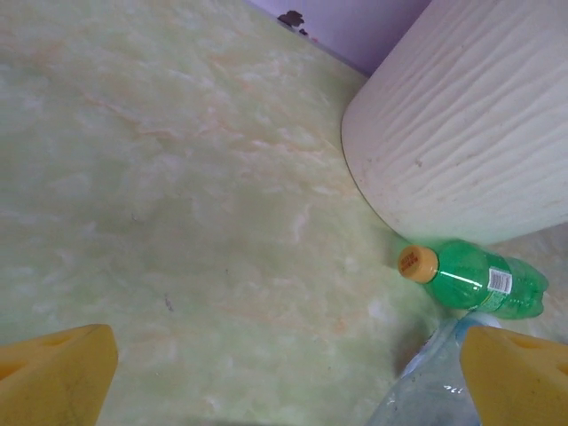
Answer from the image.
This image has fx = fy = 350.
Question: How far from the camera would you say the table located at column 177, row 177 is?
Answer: 26 centimetres.

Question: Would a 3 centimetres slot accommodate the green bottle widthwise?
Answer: No.

